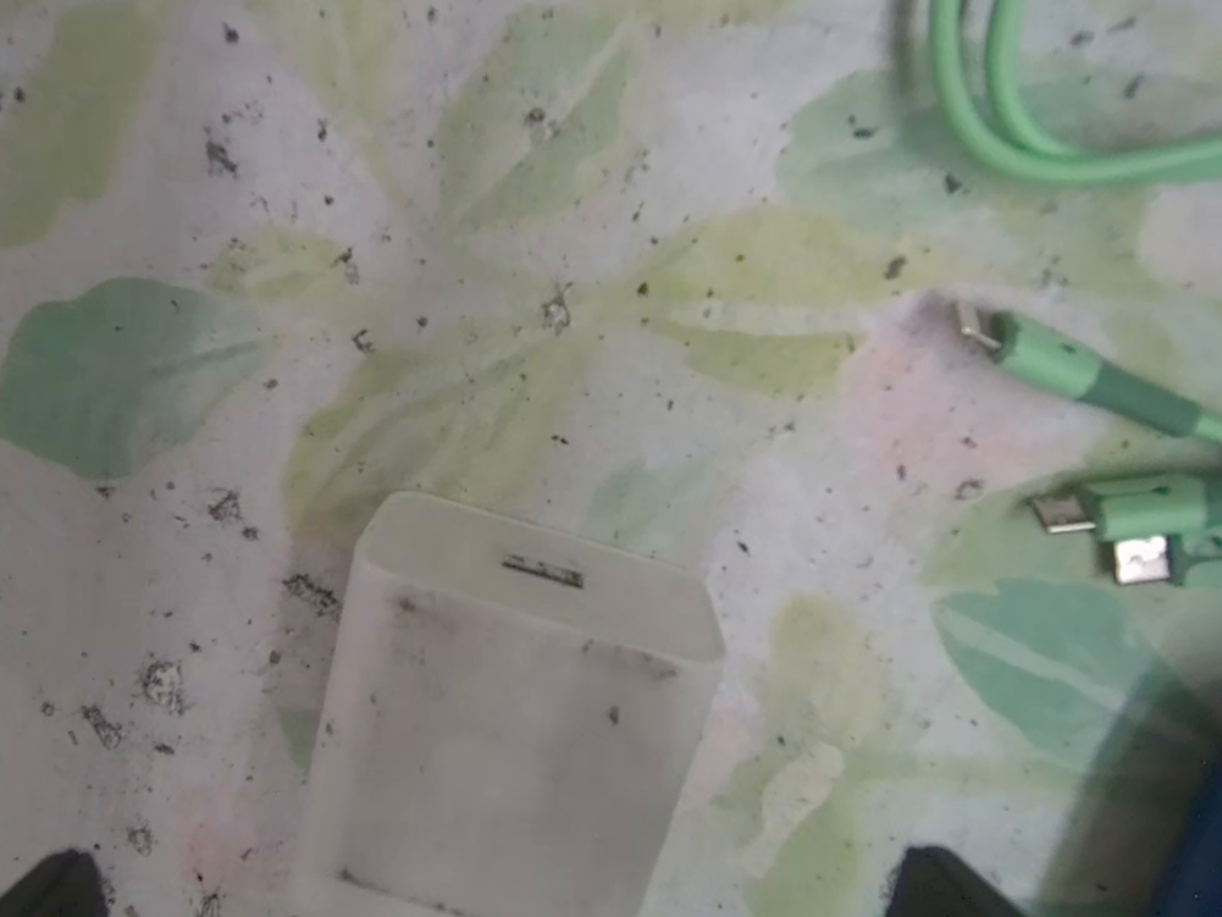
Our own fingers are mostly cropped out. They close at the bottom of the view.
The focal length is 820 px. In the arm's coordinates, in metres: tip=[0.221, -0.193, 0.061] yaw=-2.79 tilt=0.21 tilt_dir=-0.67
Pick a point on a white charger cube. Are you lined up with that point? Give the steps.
White charger cube: pixel (526, 667)
Going straight down, the gripper lands at: (524, 775)
Gap right in the picture ≈ 0.000 m
Gap up in the picture ≈ 0.016 m
Picture right, in the arm's axes = (cos(yaw), sin(yaw)) = (cos(-2.79), sin(-2.79)) = (-0.939, -0.344)
Picture up, in the arm's axes = (-sin(yaw), cos(yaw)) = (0.344, -0.939)
Move = gap right × picture right + gap up × picture up = 0.000 × (-0.939, -0.344) + 0.016 × (0.344, -0.939) = (0.006, -0.015) m
New position = tip + move = (0.221, -0.193) + (0.006, -0.015) = (0.227, -0.208) m
Distance to move = √(0.006² + (-0.015)²) = 0.016 m
Lined up (within 0.02 m)? 0.016 < 0.02, so yes
